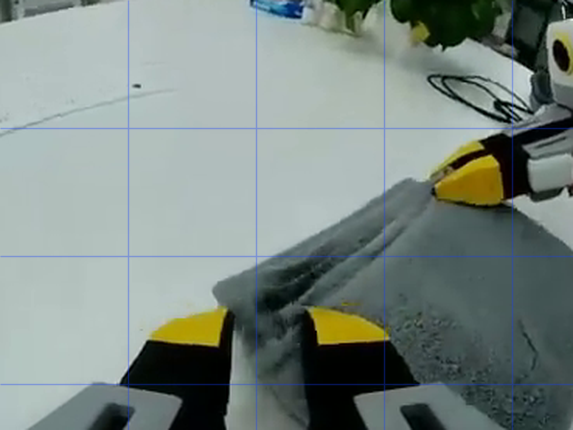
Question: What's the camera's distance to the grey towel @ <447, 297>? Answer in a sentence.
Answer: The range from the camera to the grey towel @ <447, 297> is 6.2 inches.

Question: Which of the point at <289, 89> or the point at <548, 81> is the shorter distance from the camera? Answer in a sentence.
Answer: Between the point at <289, 89> and the point at <548, 81>, the one that comes first in depth is the point at <289, 89>.

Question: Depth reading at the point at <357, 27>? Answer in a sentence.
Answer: In this image, the depth of the point at <357, 27> is roughly 24.9 inches.

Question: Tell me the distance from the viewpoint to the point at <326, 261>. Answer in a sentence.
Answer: The z-distance from the camera to the point at <326, 261> is 6.6 inches.

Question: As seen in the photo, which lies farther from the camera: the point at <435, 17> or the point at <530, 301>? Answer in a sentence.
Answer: Of the two, the point at <435, 17> and the point at <530, 301>, the farther is the point at <435, 17>.

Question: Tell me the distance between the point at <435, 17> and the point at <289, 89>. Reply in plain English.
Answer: Straight-line distance, the point at <435, 17> to the point at <289, 89>: 13.1 inches.

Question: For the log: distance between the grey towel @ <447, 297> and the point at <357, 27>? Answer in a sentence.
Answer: A straight line from the grey towel @ <447, 297> to the point at <357, 27> would be 26.2 inches long.

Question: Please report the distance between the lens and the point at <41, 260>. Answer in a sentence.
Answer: Looking through the camera, the point at <41, 260> is about 6.0 inches away.

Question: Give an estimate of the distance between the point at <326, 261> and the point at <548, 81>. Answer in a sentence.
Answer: The direct distance between the point at <326, 261> and the point at <548, 81> works out to 31.9 inches.

